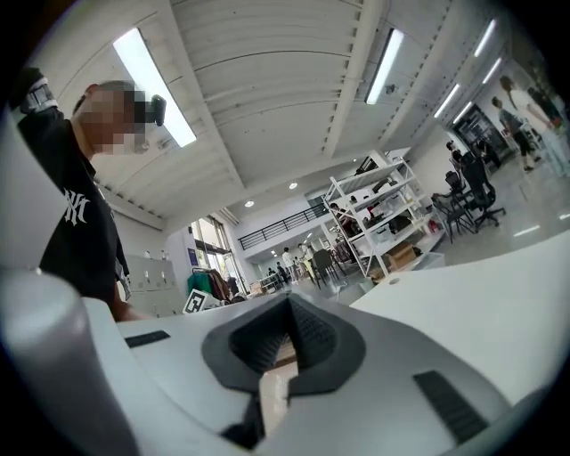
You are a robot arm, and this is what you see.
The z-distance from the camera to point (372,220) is 185 cm.
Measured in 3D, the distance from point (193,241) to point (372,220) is 420 cm.
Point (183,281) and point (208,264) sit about 182 cm from each other.
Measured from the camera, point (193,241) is 329 cm away.
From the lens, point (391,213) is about 202 cm away.
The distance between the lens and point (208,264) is 407 cm.
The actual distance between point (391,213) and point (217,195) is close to 327 cm.
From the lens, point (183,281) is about 231 cm away.
